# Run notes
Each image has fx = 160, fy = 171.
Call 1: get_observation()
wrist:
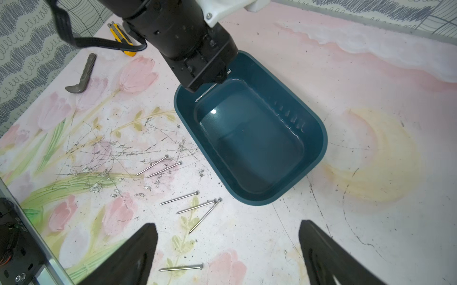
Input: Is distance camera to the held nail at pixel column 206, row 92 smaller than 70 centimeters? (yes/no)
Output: Yes
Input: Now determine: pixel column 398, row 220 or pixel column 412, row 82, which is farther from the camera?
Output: Farther: pixel column 412, row 82
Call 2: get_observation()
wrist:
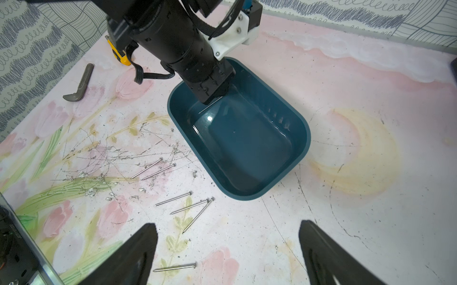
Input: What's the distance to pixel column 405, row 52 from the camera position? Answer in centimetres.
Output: Looks like 33.3 centimeters.
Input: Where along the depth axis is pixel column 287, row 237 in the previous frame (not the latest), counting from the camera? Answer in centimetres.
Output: It's roughly 25.0 centimeters from the lens.
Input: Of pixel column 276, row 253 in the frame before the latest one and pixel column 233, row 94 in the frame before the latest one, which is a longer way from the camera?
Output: Pixel column 233, row 94 in the frame before the latest one, by depth.
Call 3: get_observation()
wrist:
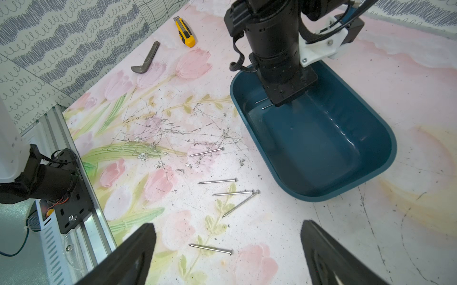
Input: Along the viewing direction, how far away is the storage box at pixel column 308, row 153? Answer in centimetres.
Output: The storage box at pixel column 308, row 153 sits about 28.7 centimeters away.
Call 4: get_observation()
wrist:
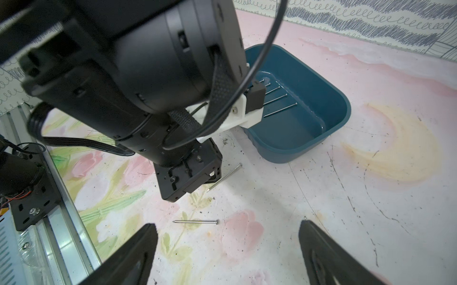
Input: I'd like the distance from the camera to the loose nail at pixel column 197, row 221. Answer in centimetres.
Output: Looks like 25.6 centimeters.
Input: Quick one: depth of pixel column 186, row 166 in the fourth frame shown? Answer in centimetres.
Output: Approximately 15.2 centimeters.
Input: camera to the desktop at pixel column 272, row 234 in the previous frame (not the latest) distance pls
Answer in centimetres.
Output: Looks like 25.2 centimeters.
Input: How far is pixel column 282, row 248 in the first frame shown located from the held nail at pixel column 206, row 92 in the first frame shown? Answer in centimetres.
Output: My estimate is 30.2 centimeters.
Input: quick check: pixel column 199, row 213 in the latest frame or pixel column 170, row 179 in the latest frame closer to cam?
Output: Going with pixel column 170, row 179 in the latest frame.
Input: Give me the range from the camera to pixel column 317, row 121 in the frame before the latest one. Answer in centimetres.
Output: It's roughly 30.5 centimeters from the lens.
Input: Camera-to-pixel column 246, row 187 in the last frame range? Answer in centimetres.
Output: 27.4 centimeters from the camera.
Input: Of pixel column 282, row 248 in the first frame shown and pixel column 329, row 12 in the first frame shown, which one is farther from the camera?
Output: Pixel column 329, row 12 in the first frame shown is farther.
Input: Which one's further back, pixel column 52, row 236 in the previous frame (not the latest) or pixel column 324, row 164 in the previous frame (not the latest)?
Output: pixel column 52, row 236 in the previous frame (not the latest)
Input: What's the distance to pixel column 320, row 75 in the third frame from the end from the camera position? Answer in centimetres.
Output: About 34.8 centimeters.
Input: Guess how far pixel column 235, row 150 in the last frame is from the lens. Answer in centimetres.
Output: It's about 31.3 centimeters away.
